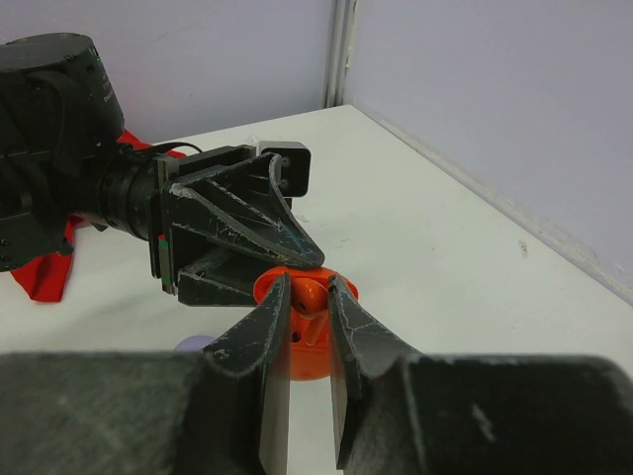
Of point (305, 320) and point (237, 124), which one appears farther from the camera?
point (237, 124)

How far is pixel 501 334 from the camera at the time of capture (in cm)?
40.3

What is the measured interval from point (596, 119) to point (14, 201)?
21.12 inches

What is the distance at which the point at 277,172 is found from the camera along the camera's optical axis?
25.0cm

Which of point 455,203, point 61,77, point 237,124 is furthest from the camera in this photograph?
point 237,124

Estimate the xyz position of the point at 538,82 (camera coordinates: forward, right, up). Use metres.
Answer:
(0.459, 0.267, 0.187)

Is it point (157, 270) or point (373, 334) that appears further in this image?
point (157, 270)

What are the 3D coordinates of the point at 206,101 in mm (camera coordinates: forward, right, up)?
(672, -193, 240)

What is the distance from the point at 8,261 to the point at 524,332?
45.7 centimetres

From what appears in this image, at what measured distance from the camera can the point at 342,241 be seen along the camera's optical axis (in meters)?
0.49

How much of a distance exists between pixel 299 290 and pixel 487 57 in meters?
0.49

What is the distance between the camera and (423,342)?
0.39 m

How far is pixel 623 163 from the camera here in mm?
411

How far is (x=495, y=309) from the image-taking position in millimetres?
426

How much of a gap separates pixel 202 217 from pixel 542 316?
0.40 meters

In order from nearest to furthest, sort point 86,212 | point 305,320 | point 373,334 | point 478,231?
point 373,334, point 305,320, point 86,212, point 478,231

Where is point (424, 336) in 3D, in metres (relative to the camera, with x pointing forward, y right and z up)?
(0.393, 0.111, -0.100)

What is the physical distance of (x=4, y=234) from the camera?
0.23 meters

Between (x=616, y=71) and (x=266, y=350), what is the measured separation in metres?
0.49

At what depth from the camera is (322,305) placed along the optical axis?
16.5 centimetres

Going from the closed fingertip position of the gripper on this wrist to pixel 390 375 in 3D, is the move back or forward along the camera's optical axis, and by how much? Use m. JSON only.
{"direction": "back", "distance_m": 0.107}

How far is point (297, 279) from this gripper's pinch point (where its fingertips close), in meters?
0.02

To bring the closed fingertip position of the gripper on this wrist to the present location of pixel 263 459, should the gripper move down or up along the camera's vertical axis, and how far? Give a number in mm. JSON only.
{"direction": "down", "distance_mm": 23}

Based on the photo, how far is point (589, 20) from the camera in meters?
0.40

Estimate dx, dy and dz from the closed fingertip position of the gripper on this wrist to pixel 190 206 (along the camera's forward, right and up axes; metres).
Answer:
(0.036, -0.059, 0.032)

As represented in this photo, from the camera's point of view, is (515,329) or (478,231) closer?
(515,329)

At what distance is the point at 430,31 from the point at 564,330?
444 millimetres
